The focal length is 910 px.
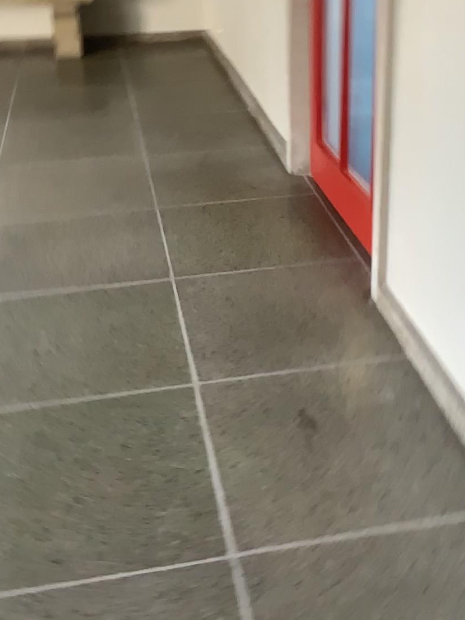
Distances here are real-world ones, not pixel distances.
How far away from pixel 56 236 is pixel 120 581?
185 cm

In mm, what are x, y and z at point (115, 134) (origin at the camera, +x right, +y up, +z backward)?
(-597, 894, -4618)

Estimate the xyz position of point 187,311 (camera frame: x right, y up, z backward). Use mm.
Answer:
(-147, -4, -2995)

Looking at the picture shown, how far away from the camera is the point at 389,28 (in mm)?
2551

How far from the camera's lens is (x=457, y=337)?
237 cm

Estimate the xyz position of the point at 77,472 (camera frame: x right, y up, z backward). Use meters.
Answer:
(-0.38, -0.39, -2.30)

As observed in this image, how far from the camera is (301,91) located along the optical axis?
386cm

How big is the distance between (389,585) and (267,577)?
10.1 inches

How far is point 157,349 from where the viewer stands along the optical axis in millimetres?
2794

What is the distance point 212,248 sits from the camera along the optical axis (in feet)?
11.2

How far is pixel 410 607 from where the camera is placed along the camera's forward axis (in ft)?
6.18

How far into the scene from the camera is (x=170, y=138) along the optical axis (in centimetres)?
456

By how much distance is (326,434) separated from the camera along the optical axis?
2.40 metres

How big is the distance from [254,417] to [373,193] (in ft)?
2.88

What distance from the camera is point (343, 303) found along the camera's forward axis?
301 centimetres
